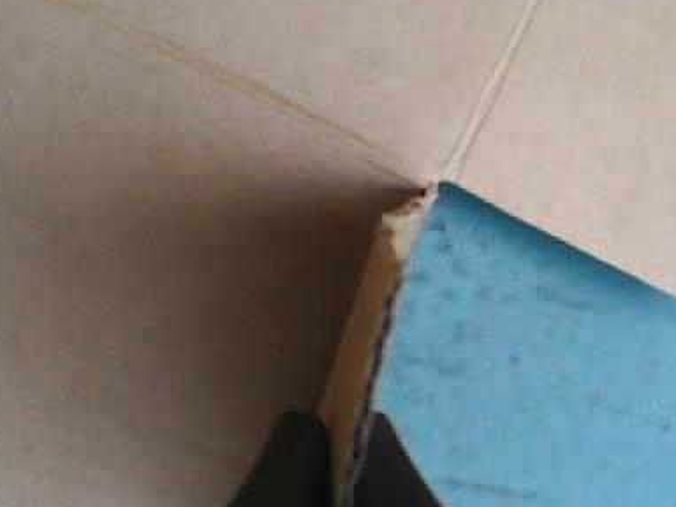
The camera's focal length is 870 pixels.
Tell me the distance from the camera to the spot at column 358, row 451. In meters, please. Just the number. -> 0.105
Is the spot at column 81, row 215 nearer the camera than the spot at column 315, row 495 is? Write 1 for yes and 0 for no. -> 0
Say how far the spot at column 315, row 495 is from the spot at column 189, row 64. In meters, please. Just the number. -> 0.104
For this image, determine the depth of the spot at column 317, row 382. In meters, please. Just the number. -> 0.191
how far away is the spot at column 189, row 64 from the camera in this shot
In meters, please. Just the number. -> 0.174
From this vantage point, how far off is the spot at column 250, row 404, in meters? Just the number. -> 0.188
